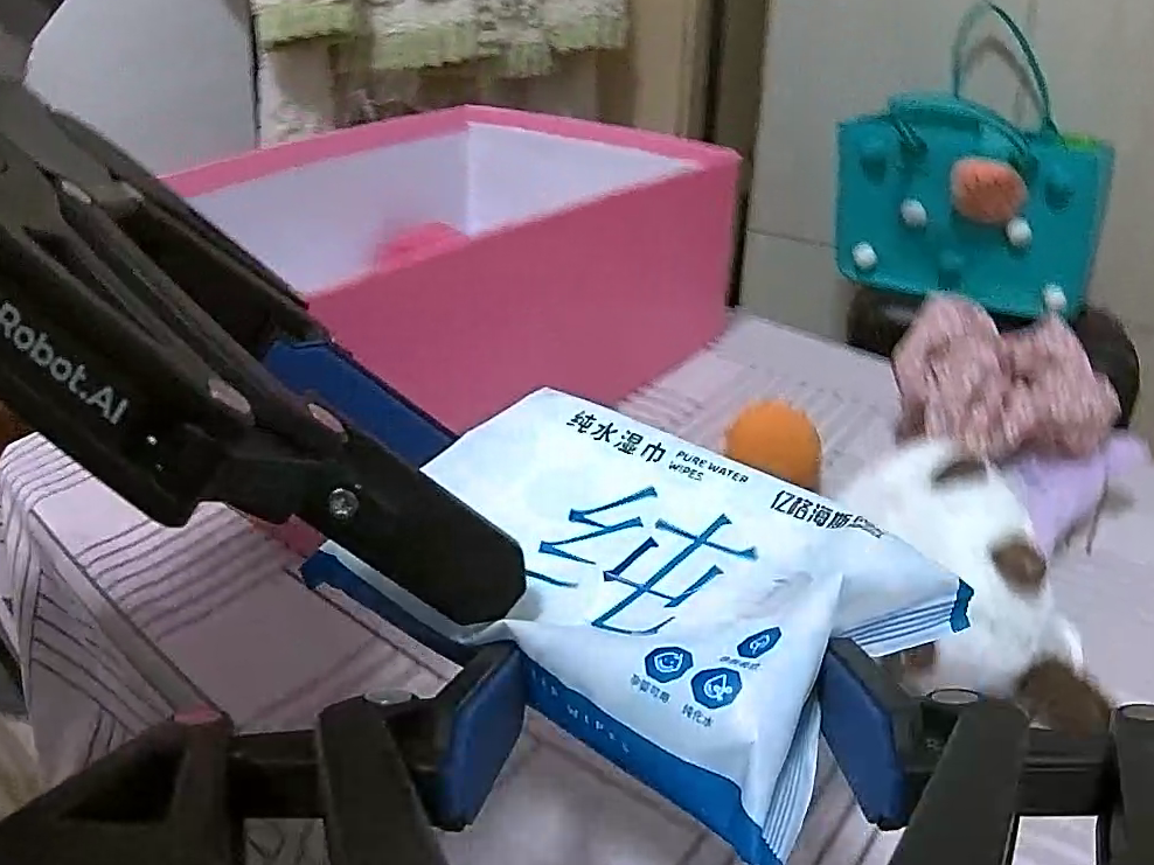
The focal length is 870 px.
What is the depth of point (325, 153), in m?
0.45
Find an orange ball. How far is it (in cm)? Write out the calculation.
Location: (772, 438)
Edges: (732, 421), (821, 456)
Size in pixels = √((821 − 732)² + (456 − 421)²) = 96 px
Physical size ≈ 3.9 cm
Depth = focal length × physical size / size in pixels = 870 × 3.9 / 96 = 35.3 cm
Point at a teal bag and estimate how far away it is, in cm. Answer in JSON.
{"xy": [902, 237], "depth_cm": 94.2}
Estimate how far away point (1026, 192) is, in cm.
84.9
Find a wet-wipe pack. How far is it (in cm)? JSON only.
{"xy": [688, 595], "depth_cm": 15.2}
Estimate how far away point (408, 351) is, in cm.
28.9
